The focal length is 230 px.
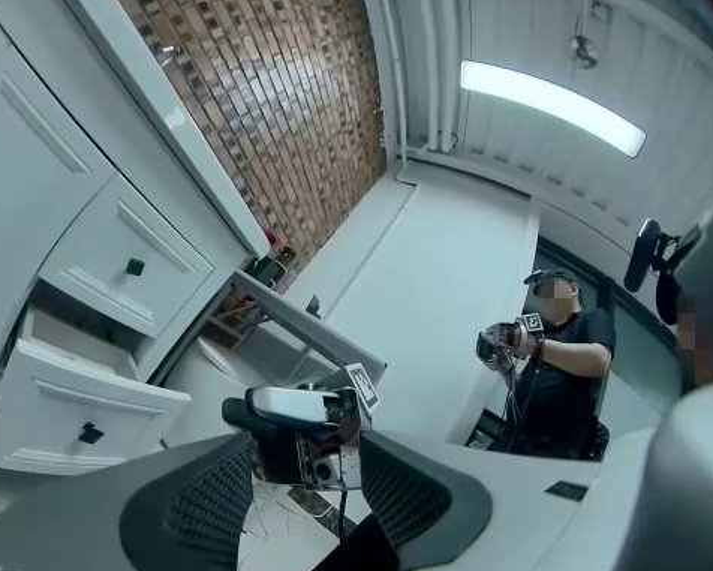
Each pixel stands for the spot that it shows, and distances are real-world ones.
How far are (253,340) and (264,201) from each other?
775 mm

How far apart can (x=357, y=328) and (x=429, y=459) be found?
1174 mm

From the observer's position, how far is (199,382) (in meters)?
0.588

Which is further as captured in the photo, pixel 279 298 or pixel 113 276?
pixel 279 298

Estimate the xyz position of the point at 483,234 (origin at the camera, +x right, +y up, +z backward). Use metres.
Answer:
(0.846, 0.350, -1.476)

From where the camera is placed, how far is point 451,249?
1.437 metres

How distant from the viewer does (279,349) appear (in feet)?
3.861

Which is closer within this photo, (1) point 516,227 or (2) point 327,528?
(2) point 327,528

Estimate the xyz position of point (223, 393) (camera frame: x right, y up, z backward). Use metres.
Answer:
(-0.414, -0.339, -0.585)

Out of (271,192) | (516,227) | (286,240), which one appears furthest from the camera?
(516,227)

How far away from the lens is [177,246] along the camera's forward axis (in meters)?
0.361

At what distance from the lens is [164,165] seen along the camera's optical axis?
29.0 cm

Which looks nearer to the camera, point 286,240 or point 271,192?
point 271,192

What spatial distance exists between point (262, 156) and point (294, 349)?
992 mm

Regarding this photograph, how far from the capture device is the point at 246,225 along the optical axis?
18.10 inches

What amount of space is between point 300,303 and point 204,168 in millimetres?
1073

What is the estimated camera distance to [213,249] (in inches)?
17.36

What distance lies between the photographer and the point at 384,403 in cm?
102.0

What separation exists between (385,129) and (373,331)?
5.101 feet

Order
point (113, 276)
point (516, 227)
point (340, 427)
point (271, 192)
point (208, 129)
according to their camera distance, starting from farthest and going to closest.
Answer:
point (516, 227), point (271, 192), point (208, 129), point (113, 276), point (340, 427)

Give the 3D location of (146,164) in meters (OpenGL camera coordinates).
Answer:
(-0.332, 0.220, -0.262)

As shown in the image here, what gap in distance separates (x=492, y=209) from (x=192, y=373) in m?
2.024

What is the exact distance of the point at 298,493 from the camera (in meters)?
0.735
